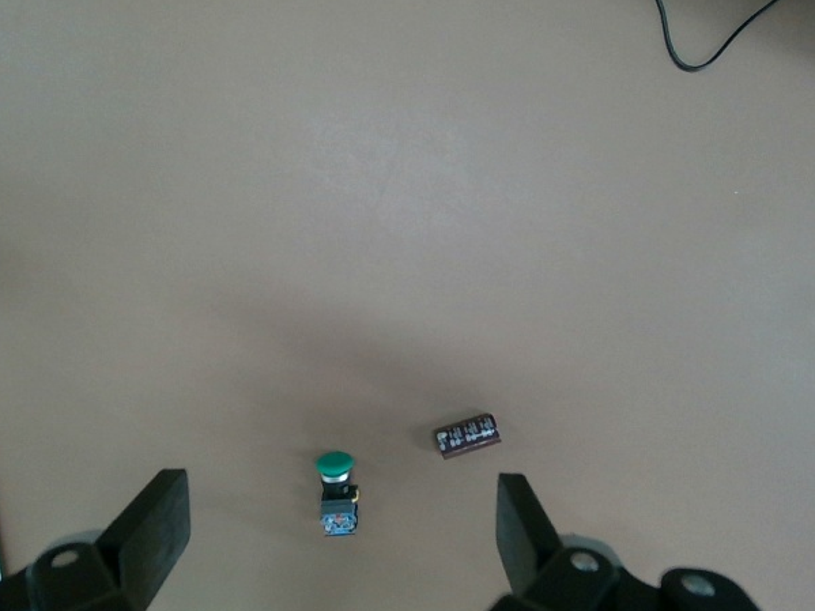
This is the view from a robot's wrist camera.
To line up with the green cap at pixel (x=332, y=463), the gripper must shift left.
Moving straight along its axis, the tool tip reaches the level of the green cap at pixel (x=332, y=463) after 14 inches.
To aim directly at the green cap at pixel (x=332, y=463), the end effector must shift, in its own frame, down.
